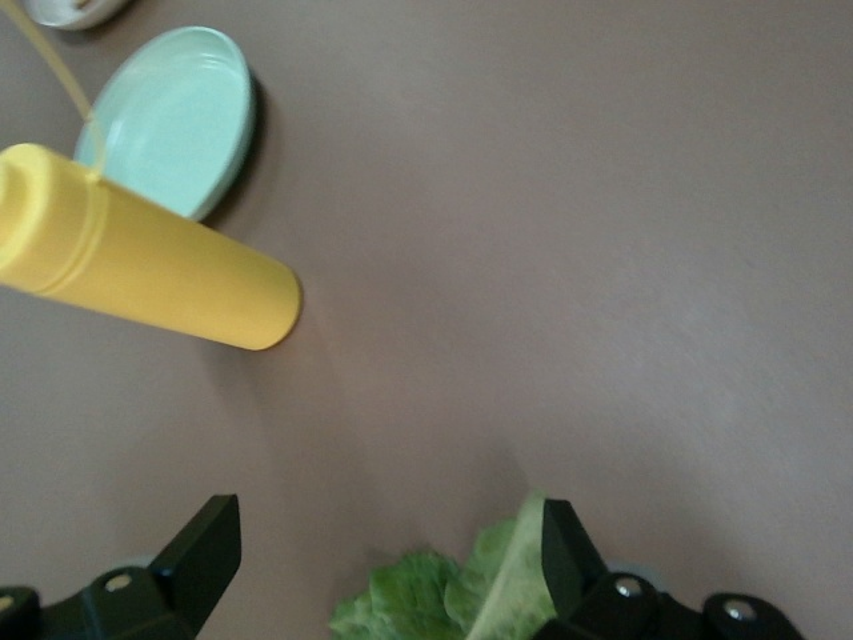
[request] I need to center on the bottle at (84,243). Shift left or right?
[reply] Going by the photo, left.
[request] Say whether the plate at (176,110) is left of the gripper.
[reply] yep
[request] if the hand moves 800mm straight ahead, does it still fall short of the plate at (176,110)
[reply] nope
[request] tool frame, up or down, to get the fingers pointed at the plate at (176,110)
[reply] The gripper should go up.
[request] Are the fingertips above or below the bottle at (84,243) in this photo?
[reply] In the photo, the fingertips are below the bottle at (84,243).
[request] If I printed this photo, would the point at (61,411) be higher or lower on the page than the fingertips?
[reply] In the photo, the point at (61,411) appears higher than the fingertips.
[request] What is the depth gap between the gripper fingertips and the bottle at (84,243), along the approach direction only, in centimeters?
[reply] Roughly 6.2cm ahead of the tips.
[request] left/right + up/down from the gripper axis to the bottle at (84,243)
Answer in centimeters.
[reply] It's 13.3cm left and 8.6cm up.
